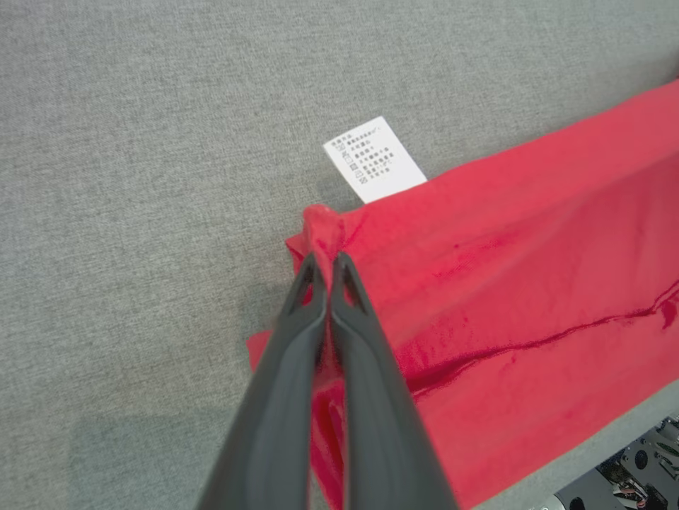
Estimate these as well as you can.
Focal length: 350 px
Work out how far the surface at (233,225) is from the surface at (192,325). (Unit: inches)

Around 1.9 in

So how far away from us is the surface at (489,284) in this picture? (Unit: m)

Around 0.192 m

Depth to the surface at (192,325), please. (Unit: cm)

Around 14.5 cm

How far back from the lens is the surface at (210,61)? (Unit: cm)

Around 15.9 cm

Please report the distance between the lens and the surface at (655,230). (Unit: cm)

Around 23.9 cm

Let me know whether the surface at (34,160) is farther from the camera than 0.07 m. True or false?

True

